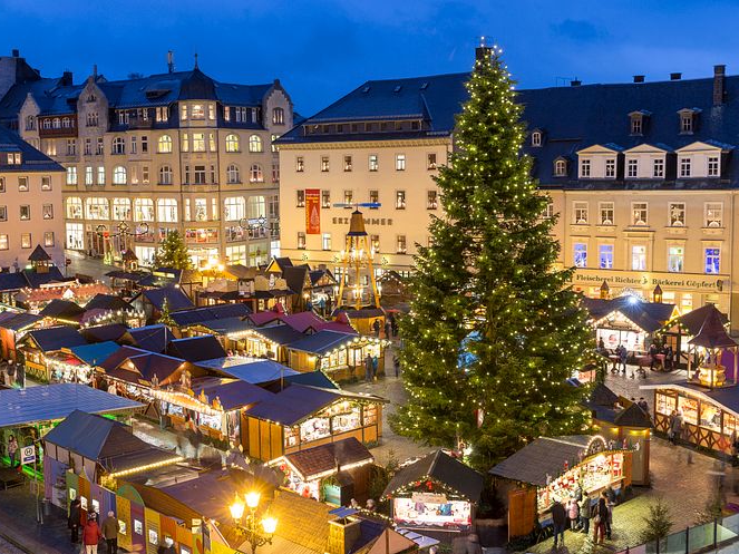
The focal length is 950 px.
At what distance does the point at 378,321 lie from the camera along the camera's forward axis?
4805cm

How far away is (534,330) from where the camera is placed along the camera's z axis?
25067 mm

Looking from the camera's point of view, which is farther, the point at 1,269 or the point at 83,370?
the point at 1,269

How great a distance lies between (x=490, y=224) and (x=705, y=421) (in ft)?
35.0

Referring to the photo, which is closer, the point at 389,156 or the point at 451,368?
the point at 451,368

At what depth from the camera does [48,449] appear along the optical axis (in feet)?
80.6

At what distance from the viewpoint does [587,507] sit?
23100 millimetres

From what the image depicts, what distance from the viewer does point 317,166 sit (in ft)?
220

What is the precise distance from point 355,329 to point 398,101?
84.8 ft

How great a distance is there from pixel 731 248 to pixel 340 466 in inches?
1296

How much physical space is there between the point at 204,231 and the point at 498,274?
5236 centimetres

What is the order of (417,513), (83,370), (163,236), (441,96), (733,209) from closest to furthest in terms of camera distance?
(417,513) < (83,370) < (733,209) < (441,96) < (163,236)

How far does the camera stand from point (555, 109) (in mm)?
59062

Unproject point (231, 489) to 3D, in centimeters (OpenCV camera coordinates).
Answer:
(-300, 462, 2062)

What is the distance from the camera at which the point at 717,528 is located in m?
20.9

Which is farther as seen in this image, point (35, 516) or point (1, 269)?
point (1, 269)

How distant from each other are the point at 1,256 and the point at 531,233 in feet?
175

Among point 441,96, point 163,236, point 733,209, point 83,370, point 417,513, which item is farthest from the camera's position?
point 163,236

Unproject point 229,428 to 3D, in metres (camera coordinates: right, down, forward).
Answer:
(-4.39, 4.74, 29.71)

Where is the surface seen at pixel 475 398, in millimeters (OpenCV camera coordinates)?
(2783, 3195, 25117)

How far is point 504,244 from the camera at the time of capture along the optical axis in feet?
80.8

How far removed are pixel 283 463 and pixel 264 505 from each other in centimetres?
514

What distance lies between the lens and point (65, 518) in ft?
78.3
